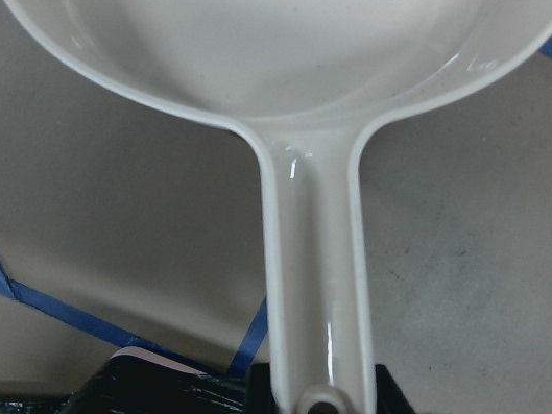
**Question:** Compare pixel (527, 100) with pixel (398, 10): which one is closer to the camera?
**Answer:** Pixel (398, 10).

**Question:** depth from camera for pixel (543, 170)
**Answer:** Roughly 26.5 centimeters.

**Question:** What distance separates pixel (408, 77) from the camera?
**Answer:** Roughly 20.7 centimeters.

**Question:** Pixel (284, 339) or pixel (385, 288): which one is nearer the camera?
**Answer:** Pixel (284, 339).

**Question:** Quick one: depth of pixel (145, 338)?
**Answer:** Roughly 25.4 centimeters.

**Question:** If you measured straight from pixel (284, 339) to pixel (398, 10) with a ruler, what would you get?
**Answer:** Roughly 15.5 centimeters.

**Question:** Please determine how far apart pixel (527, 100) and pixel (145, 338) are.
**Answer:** Roughly 24.0 centimeters.

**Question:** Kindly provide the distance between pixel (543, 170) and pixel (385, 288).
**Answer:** Roughly 10.8 centimeters.

